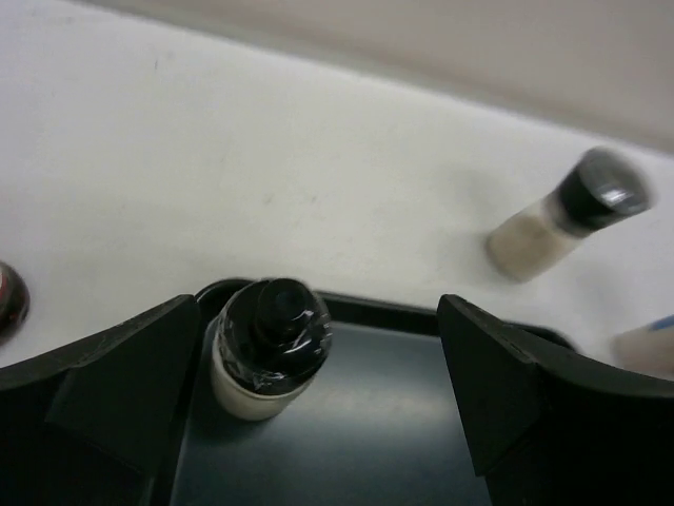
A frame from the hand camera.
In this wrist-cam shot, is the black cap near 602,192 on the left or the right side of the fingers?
Hmm, right.

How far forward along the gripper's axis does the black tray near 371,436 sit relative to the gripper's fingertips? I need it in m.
I'd say 0.009 m.

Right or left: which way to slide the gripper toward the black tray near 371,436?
Right, that's it.

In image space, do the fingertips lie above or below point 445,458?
The fingertips appear above point 445,458 in the frame.

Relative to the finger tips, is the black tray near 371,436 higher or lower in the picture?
In the picture, the black tray near 371,436 appears lower than the finger tips.

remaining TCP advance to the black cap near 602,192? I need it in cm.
Approximately 14.8 cm.

